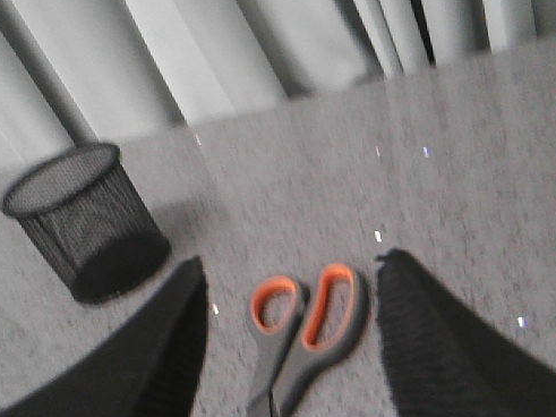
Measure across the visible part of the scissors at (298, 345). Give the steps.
Actual size ≈ 5.7 cm
Edges: (257, 344), (352, 347)
Size in pixels = √((352 − 257)² + (347 − 344)²) = 95 px
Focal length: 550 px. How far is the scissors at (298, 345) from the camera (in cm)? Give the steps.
Depth = focal length × actual size / size in pixels = 550 × 5.7 / 95 = 33.0 cm
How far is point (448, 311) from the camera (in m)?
0.086
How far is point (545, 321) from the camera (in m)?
0.285
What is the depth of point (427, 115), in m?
0.499
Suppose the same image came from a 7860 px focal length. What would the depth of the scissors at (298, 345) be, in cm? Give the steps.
Depth = focal length × actual size / size in pixels = 7860 × 5.7 / 95 = 471.6 cm
